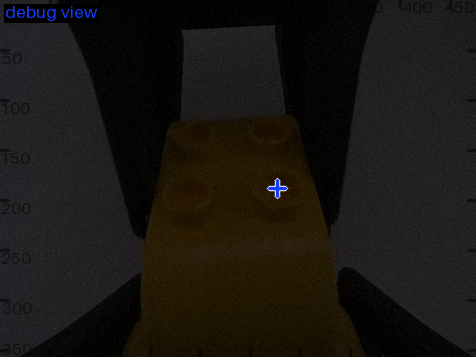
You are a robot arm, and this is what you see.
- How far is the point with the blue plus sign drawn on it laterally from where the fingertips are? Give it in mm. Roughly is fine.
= right 6
